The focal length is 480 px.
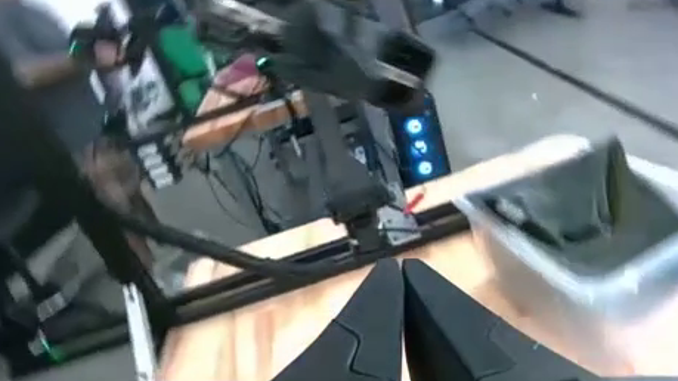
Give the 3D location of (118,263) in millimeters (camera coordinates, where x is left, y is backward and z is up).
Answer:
(330, -735, -111)

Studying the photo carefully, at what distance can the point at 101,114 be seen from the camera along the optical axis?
168.8 cm

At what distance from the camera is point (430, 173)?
2419 mm

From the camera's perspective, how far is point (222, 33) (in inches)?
12.36

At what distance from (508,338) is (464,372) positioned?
1.0 cm

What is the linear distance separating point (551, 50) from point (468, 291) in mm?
3386

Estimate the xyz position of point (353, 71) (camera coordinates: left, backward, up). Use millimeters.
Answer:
(-10, -314, 77)

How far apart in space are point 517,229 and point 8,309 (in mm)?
762

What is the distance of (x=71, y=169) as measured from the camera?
661 millimetres

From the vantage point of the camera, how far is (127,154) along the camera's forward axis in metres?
1.820

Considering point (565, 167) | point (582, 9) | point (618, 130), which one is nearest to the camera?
point (565, 167)

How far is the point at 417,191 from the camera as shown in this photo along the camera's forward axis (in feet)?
3.020

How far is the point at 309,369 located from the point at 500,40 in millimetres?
4463

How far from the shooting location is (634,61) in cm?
294.7

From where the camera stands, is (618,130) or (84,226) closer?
(84,226)

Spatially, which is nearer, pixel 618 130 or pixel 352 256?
pixel 352 256

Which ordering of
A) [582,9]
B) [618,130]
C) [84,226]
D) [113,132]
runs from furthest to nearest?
1. [582,9]
2. [618,130]
3. [113,132]
4. [84,226]

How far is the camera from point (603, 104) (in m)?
2.612

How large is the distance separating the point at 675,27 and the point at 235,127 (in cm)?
319.2

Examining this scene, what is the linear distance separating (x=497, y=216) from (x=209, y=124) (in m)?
1.373

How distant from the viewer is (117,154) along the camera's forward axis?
181.2 cm

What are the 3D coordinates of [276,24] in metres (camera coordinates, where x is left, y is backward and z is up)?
(0.041, -0.323, 0.110)

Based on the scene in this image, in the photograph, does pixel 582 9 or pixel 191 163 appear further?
pixel 582 9
